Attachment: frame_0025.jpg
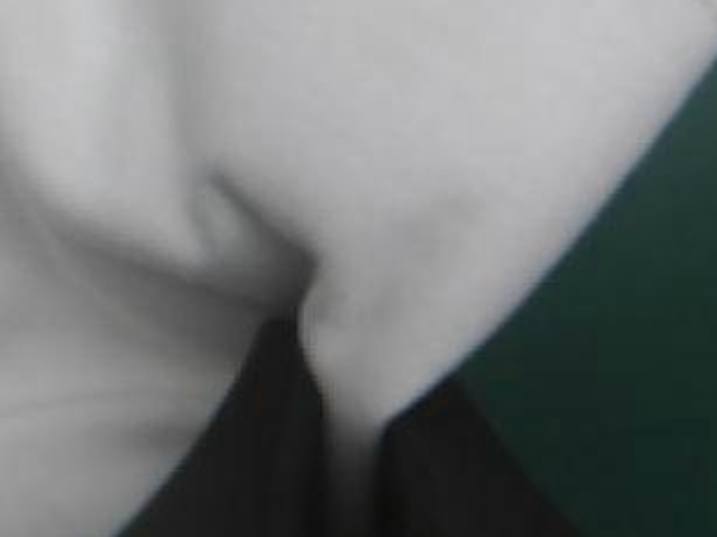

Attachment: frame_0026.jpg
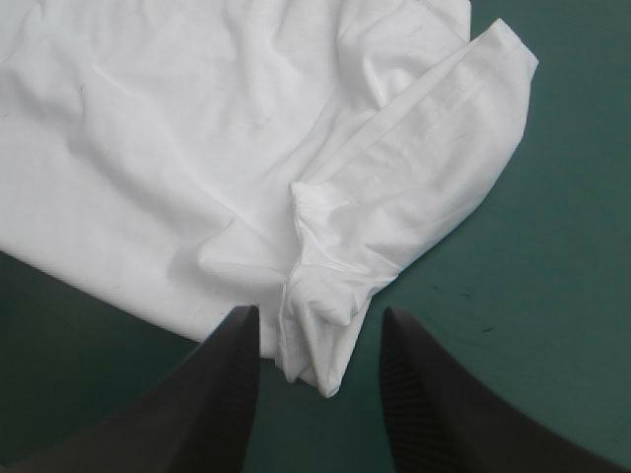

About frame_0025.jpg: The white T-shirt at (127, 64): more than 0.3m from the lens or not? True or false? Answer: False.
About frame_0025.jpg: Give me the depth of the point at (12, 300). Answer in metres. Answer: 0.138m.
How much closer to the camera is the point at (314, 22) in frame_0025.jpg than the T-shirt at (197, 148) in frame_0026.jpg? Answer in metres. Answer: 0.234m.
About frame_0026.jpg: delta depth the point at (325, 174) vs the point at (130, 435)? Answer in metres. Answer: 0.249m.
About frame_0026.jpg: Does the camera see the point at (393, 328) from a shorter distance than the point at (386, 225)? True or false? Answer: True.
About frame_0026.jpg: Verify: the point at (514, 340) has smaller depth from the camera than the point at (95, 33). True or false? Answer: True.
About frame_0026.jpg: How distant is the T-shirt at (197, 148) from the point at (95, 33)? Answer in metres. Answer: 0.141m.
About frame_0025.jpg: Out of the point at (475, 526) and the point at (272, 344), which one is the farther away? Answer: The point at (272, 344).
